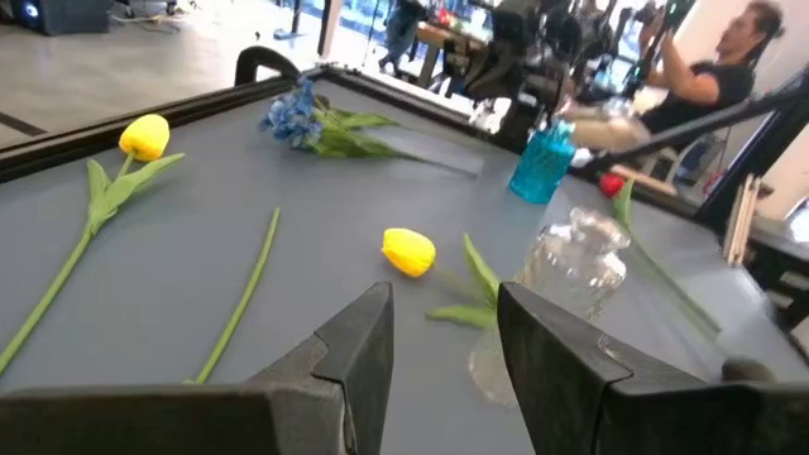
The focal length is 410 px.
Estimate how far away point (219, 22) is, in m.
3.810
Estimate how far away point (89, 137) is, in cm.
35.3
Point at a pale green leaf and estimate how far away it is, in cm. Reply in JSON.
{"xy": [478, 317], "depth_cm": 33.3}
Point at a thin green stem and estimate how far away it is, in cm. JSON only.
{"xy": [130, 156], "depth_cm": 35.6}
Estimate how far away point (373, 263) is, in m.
0.356
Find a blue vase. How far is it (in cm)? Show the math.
Location: (549, 152)
Edges: (525, 200), (564, 122)
Size in pixels = √((564 − 525)² + (200 − 122)²) = 87 px
Physical size ≈ 11.6 cm
Distance = focal length × physical size ÷ size in pixels = 410 × 11.6 ÷ 87 = 54.7 cm
